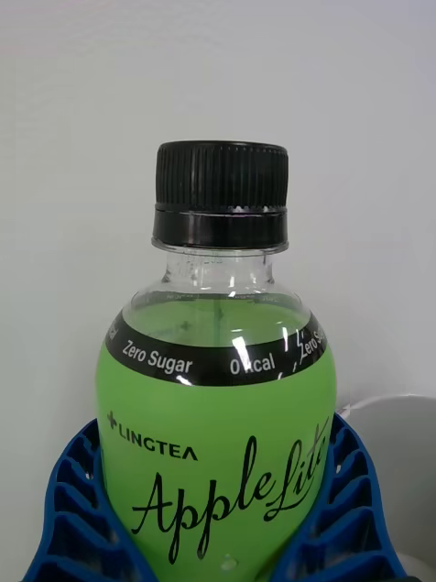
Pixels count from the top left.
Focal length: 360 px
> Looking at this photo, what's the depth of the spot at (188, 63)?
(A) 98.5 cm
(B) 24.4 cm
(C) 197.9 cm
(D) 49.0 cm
(B)
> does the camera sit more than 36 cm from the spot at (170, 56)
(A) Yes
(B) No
(B)
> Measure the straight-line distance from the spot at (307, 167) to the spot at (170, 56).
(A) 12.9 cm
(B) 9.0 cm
(A)
